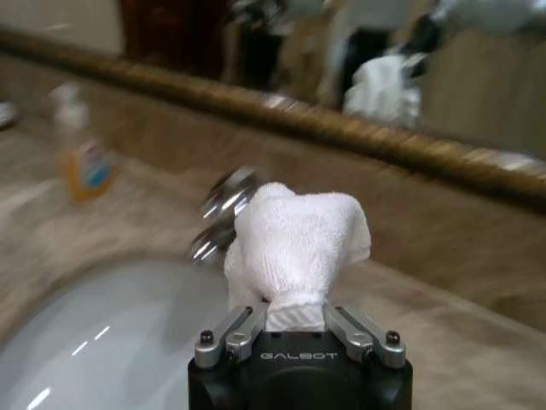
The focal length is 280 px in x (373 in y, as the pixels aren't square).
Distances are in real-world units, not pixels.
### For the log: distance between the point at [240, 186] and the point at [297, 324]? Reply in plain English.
Straight line: 224 millimetres.

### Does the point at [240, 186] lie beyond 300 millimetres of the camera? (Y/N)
Y

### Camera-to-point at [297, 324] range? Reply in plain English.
150 millimetres or so.

